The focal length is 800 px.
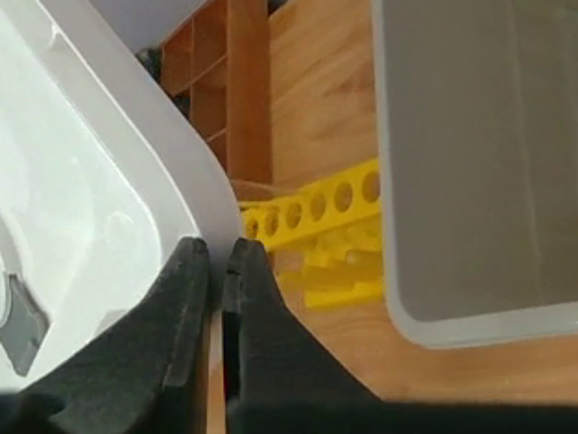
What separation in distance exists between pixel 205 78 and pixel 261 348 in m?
0.83

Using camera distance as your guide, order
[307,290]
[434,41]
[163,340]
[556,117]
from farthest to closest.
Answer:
[307,290] > [556,117] > [434,41] > [163,340]

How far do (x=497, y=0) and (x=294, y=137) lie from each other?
0.33 m

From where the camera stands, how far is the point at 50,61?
161mm

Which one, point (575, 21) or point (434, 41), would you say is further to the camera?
point (575, 21)

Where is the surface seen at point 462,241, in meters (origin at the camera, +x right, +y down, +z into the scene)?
(0.096, 0.012, 0.448)

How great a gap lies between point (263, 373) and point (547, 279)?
1.372ft

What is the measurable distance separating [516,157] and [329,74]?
0.31 meters

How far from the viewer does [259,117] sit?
0.84 metres

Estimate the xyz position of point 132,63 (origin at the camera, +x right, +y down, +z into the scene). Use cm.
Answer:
(-3.2, -3.1, 15.7)

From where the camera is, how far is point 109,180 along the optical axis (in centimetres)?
16.7

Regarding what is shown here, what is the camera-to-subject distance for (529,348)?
529 millimetres

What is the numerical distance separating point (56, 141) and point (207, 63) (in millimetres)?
749

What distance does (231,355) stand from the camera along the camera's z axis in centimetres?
9.3

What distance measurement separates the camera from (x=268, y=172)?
826 mm

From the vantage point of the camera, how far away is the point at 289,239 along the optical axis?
610 mm

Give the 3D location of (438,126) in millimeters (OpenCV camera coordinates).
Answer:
(85, -52, 457)

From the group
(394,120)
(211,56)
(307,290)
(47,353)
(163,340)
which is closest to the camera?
(163,340)

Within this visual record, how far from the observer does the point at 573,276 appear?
0.48m

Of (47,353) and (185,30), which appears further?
(185,30)

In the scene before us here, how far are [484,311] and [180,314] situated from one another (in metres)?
0.36

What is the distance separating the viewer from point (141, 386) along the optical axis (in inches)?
3.15

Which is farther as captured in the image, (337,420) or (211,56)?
(211,56)
